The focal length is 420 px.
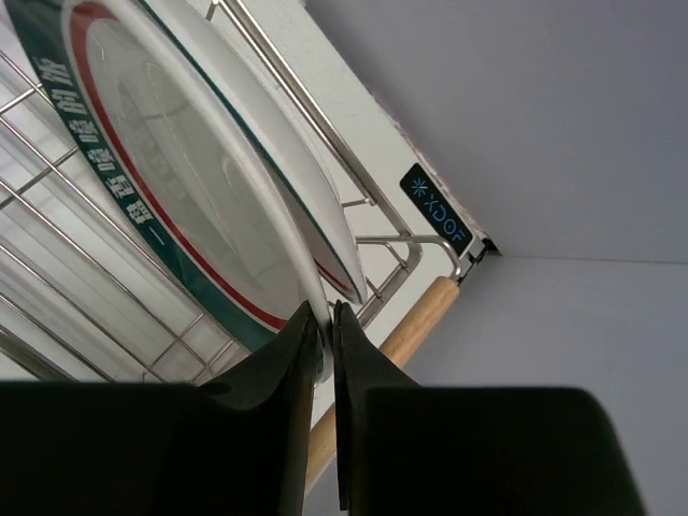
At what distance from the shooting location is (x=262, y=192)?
0.111 meters

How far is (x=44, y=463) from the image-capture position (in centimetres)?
3.1

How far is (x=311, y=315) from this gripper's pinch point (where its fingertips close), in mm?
22

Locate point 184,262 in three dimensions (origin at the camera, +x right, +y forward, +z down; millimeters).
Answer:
(-99, 259, -1)

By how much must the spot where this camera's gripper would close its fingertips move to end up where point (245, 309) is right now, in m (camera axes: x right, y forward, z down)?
(-0.053, 0.102, 0.010)

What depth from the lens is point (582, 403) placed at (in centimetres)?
3.4

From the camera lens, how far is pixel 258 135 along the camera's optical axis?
10.8 centimetres

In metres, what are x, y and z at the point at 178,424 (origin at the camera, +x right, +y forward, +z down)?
(-0.014, 0.034, 0.013)

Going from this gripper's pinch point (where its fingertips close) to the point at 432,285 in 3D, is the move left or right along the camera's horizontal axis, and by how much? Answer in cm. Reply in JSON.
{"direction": "right", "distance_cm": 5.2}

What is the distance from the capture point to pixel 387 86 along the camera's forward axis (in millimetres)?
398

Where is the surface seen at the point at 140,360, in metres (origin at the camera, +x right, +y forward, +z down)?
(-0.150, 0.307, 0.071)

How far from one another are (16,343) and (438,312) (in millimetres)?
185

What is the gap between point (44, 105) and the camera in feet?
0.892

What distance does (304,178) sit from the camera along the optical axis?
11.8 cm

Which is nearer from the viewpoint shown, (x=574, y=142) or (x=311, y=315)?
(x=311, y=315)

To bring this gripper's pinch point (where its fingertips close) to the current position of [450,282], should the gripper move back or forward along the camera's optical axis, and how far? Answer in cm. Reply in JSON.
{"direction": "forward", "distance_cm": 6.7}

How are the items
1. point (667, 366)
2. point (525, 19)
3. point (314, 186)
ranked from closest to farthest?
point (314, 186) < point (525, 19) < point (667, 366)

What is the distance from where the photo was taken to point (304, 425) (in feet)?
0.329

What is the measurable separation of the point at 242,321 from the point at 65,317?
138mm

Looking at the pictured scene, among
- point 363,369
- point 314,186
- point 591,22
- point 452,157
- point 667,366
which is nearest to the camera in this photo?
point 363,369

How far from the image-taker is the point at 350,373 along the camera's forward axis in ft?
0.275

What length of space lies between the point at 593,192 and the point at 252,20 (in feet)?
0.939

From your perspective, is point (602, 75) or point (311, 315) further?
point (602, 75)

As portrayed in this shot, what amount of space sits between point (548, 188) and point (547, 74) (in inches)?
4.29

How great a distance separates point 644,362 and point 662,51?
8.11 inches

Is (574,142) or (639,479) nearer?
(639,479)

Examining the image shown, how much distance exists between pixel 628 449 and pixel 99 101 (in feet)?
1.182
